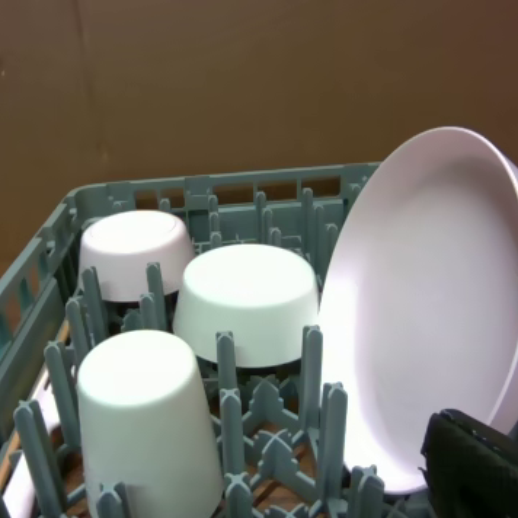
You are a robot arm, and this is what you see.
the thin wooden stick near (5,472) distance from fingertips:
25.9 cm
